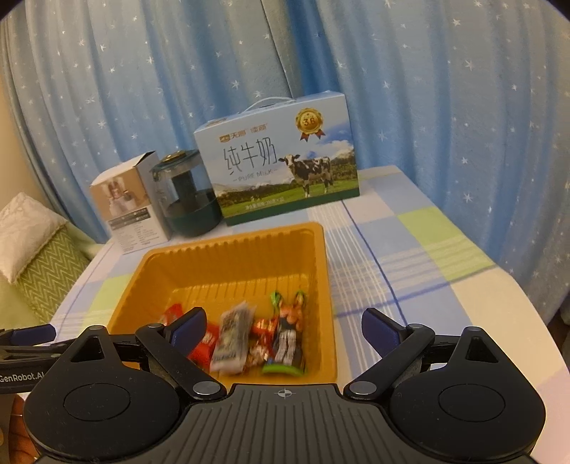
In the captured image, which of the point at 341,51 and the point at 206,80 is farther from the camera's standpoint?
the point at 206,80

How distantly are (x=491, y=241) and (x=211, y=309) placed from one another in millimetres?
841

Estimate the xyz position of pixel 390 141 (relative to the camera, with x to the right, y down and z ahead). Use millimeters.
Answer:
(273, -267, 606)

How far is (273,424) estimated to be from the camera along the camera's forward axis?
1.80 inches

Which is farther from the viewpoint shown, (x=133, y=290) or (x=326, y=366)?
(x=133, y=290)

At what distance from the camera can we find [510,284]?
0.251 metres

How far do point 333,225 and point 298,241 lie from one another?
0.131 meters

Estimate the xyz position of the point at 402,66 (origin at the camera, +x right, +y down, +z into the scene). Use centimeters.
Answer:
(27.8, -42.1, 47.8)

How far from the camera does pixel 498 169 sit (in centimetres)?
52.5

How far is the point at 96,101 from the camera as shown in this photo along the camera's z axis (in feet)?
2.280

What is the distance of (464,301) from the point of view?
262 mm

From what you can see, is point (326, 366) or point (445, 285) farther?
point (445, 285)

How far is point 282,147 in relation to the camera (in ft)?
1.471

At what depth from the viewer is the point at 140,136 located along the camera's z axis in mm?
772

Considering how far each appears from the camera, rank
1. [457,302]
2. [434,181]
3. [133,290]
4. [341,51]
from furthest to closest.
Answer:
[434,181] → [341,51] → [133,290] → [457,302]

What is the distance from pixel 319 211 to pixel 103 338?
0.455m

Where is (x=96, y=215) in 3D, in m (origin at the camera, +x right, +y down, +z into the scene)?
(-0.927, -0.154, 1.084)

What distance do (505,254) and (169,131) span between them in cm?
127.7

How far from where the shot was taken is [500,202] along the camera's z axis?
59.8 cm

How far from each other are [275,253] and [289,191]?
0.185 meters

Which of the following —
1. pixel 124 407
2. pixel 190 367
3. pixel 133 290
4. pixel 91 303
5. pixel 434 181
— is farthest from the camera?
pixel 434 181

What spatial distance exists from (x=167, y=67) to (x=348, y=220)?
26.91 inches

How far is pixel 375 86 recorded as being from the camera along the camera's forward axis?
531 mm
